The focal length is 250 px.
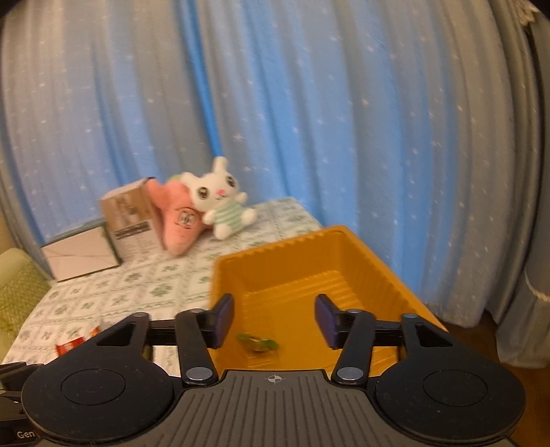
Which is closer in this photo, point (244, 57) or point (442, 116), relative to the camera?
point (244, 57)

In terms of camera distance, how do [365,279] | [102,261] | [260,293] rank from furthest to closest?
[102,261]
[260,293]
[365,279]

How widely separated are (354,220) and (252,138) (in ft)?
1.45

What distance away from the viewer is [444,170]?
0.74 m

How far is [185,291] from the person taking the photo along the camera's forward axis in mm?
435

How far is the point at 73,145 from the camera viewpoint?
76.1 cm

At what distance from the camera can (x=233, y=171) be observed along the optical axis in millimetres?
754

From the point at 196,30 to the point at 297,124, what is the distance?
17.83 inches

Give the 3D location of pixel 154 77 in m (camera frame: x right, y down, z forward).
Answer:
(-0.392, -0.527, 0.659)

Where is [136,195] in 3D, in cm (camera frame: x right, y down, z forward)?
(-33.1, -10.2, 55.6)

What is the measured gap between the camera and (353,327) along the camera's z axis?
82mm

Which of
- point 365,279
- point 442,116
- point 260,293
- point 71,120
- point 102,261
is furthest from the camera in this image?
point 71,120

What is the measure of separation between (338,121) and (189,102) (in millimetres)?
450

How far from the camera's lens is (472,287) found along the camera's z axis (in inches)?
33.58

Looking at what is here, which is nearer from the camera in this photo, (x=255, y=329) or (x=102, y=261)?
(x=255, y=329)

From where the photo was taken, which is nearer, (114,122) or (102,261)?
(102,261)

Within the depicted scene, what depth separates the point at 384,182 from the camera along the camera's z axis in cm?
75.0

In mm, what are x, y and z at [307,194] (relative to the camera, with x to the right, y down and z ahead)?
(112, -144, 835)

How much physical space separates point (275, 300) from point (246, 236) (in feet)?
0.80

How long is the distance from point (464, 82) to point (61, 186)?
66.18 inches

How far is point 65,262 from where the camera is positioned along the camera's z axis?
561 millimetres

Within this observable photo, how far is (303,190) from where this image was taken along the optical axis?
2.721 feet

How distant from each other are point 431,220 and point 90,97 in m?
1.40
